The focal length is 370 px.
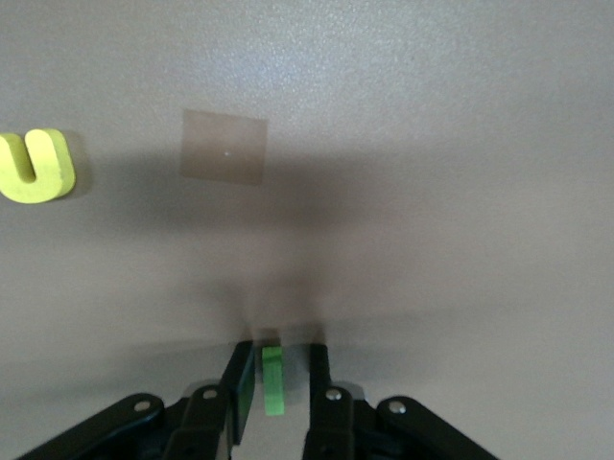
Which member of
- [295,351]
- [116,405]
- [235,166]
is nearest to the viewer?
[116,405]

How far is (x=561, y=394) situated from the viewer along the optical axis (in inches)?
6.60

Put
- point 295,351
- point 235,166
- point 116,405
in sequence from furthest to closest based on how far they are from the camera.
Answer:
point 295,351 → point 235,166 → point 116,405

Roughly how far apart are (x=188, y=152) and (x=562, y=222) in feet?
0.48

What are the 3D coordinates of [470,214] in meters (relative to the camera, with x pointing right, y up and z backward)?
(0.062, 0.007, -0.142)

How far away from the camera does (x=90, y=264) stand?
143mm

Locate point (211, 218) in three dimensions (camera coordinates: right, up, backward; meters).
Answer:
(-0.037, 0.005, -0.140)

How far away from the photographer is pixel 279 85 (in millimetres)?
127

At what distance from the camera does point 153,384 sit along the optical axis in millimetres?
159

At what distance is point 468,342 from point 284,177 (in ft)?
0.34

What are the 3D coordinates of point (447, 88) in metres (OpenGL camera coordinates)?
(0.048, 0.050, -0.129)

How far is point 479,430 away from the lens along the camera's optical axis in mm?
172

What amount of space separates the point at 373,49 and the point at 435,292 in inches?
3.75

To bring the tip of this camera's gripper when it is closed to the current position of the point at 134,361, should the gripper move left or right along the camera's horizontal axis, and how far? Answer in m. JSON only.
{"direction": "left", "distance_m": 0.063}

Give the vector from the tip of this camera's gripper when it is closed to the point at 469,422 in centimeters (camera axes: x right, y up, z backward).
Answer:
(8.5, -2.9, -0.7)

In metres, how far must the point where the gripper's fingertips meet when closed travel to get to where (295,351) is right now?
0.01

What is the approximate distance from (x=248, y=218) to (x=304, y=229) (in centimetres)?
2.1

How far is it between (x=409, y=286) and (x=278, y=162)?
0.07 metres

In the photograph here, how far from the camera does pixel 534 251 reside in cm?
14.7

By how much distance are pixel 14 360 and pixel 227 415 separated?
10.7 cm

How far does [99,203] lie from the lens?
13.7 cm

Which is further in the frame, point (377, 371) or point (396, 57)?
point (377, 371)

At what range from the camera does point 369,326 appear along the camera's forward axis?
15.5 centimetres

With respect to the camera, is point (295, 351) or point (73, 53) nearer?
point (73, 53)

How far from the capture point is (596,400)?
0.17 metres

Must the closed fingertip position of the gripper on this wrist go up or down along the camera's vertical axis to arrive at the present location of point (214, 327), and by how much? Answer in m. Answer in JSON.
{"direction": "up", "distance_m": 0.020}
